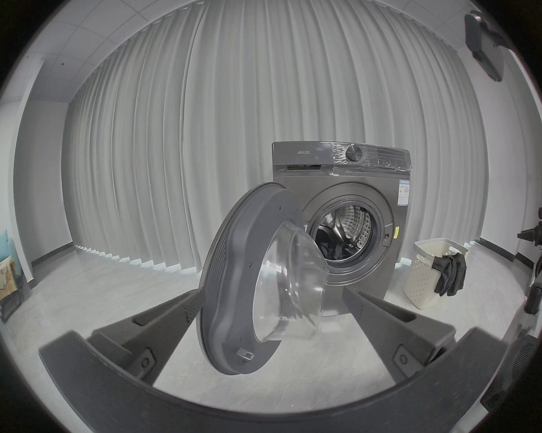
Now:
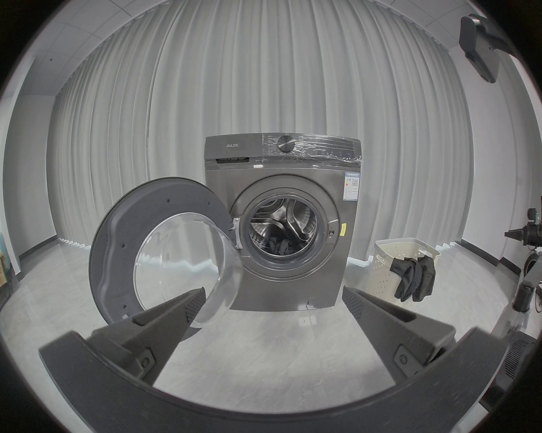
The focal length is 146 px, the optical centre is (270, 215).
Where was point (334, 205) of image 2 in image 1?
[390, 210]
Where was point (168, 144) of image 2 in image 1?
[207, 149]
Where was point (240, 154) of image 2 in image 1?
[311, 161]
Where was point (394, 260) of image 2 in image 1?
[435, 258]
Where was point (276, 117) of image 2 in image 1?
[315, 123]
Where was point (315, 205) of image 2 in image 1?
[375, 211]
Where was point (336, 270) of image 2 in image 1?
[387, 271]
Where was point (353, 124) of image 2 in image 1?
[387, 131]
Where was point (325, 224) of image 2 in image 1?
[382, 228]
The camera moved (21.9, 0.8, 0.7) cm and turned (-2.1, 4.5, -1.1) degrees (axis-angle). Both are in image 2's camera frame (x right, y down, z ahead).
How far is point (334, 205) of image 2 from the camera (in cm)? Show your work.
Match in image 1: (390, 210)
Lens distortion: too large to triangulate
Estimated depth ≈ 54.6 cm
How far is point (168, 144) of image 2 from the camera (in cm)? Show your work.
Match in image 1: (207, 149)
Lens distortion: too large to triangulate
Estimated depth ≈ 81.8 cm
